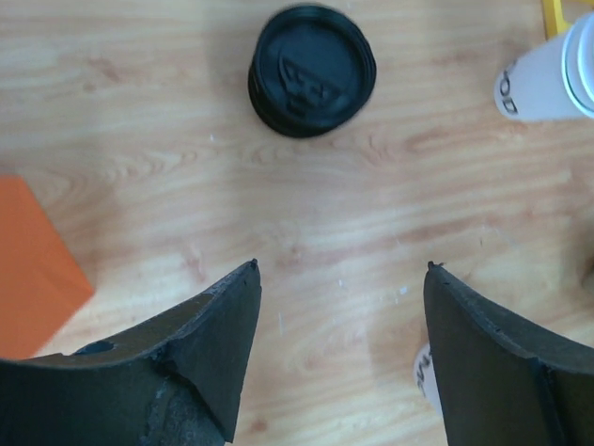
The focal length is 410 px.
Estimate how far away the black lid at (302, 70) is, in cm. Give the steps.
Physical span: about 9.3 cm
Endpoints: (253, 56), (371, 90)
Span in the image = sqrt((371 - 253)^2 + (90 - 56)^2) = 123 px
Distance from the camera = focal length * physical span / span in the image = 410 * 9.3 / 123 = 31.0 cm
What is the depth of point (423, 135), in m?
0.424
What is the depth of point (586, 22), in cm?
32.1
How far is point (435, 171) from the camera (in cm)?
43.1
